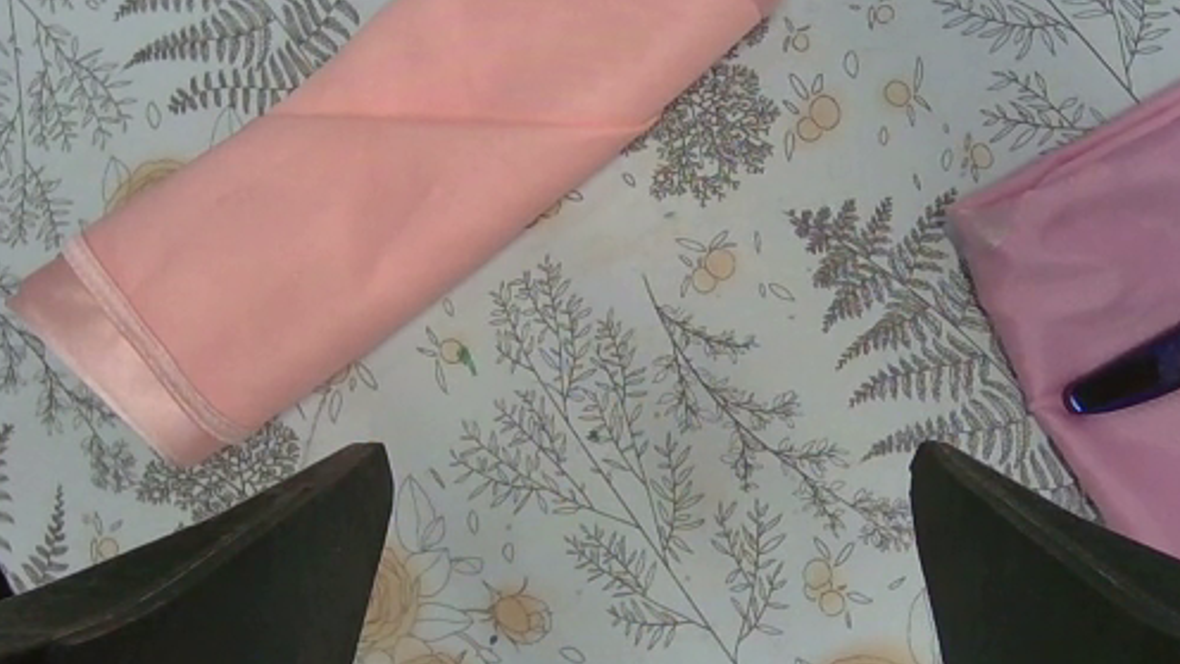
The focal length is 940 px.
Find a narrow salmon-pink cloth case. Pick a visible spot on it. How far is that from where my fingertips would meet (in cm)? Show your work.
Where the fingertips would meet: pixel (646, 466), depth ≈ 14.9 cm
Narrow salmon-pink cloth case: pixel (239, 282), depth ≈ 29.2 cm
Forward = object depth − fingertip depth = 29.2 − 14.9 = 14.3 cm
Right of the fingertips ≈ -12.9 cm
Down from the fingertips ≈ -3.9 cm
Total distance = √(forward² + right² + down²) = √(14.3² + (-12.9)² + (-3.9)²) = 19.6 cm
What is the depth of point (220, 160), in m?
0.299
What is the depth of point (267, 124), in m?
0.302
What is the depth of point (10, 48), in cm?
32.8
